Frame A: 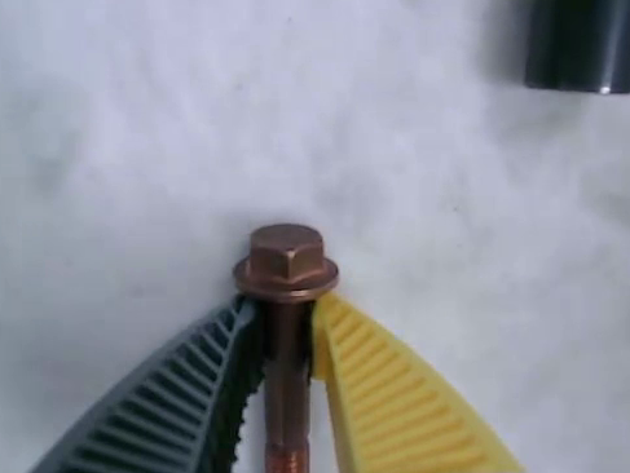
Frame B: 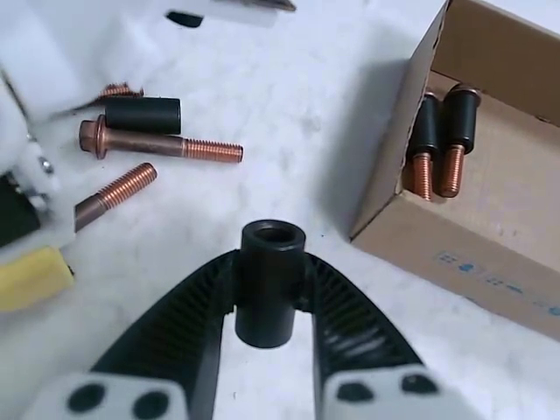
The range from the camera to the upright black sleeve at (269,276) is 11.8 centimetres.
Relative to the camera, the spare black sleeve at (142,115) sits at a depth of 18.4 centimetres.
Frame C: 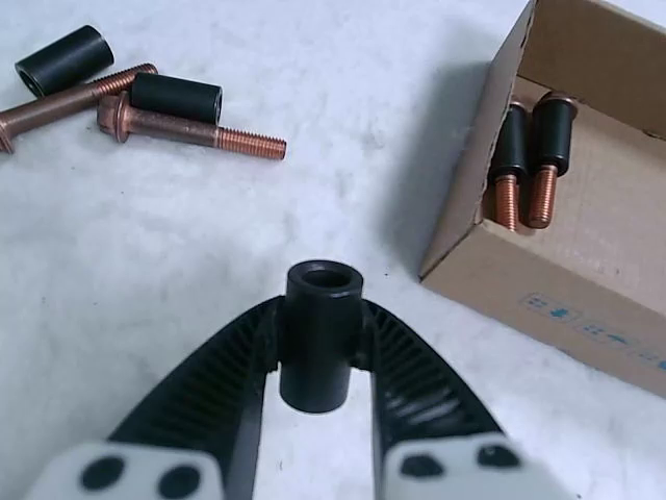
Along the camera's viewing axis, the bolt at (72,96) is 18.5 centimetres out.
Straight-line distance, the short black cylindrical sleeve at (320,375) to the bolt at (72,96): 15.0 centimetres.
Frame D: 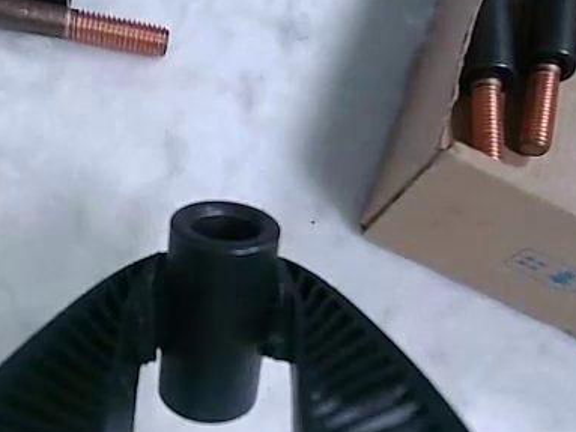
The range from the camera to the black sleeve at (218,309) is 11.8 centimetres.
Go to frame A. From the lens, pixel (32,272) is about 12.5 centimetres away.
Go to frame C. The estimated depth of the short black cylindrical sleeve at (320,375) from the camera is 12.3 centimetres.
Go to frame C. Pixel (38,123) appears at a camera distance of 18.1 centimetres.
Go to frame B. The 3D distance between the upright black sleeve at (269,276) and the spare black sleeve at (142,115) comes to 11.1 centimetres.
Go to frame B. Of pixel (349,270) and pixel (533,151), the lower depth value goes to pixel (349,270).
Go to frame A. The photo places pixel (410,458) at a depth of 8.4 centimetres.
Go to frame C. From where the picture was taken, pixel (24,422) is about 14.3 centimetres away.
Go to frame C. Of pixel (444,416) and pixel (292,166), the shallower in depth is pixel (444,416).
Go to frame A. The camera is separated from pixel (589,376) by 12.7 centimetres.
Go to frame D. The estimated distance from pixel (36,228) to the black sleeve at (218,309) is 7.6 centimetres.
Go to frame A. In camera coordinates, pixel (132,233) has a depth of 12.2 centimetres.
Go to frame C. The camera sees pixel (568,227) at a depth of 21.8 centimetres.
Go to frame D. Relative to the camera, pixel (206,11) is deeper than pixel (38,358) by 11.7 centimetres.
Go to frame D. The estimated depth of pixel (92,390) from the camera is 9.3 centimetres.
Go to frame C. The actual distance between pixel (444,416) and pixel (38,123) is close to 18.3 centimetres.
